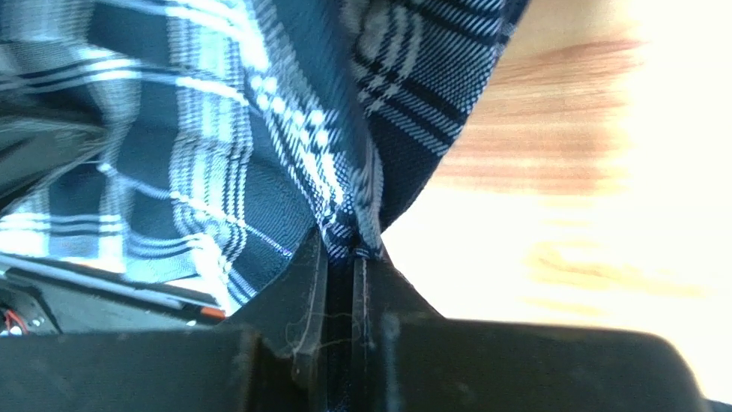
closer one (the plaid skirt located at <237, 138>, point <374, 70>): point <374, 70>
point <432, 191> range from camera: 9 in
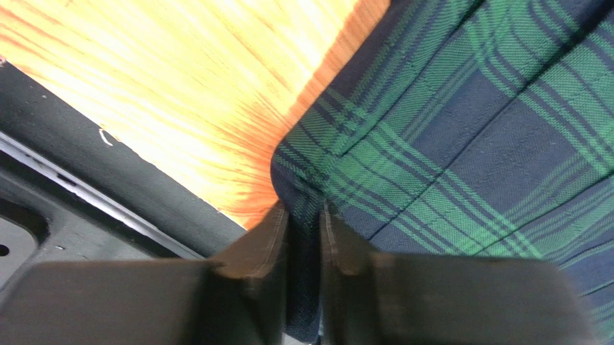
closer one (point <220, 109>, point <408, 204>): point <220, 109>
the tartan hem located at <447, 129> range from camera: 6 in
